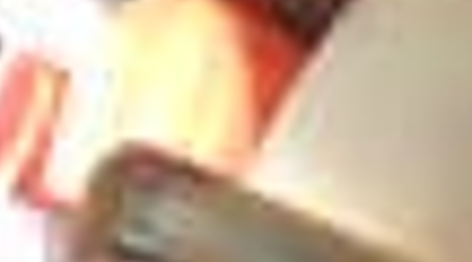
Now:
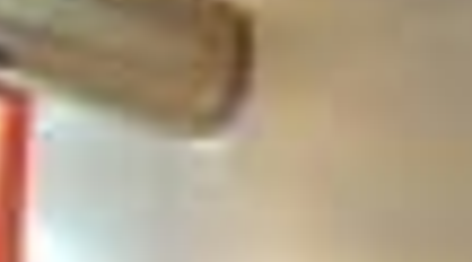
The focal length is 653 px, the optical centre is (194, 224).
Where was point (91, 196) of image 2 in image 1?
out of view
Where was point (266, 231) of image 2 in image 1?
out of view
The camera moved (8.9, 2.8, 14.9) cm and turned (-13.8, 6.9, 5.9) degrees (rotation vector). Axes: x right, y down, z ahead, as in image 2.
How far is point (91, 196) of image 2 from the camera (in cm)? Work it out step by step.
In image 1: out of view, so can't triangulate
Estimated depth ≈ 53.7 cm
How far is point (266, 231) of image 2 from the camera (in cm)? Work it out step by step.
In image 1: out of view, so can't triangulate
Estimated depth ≈ 37.4 cm
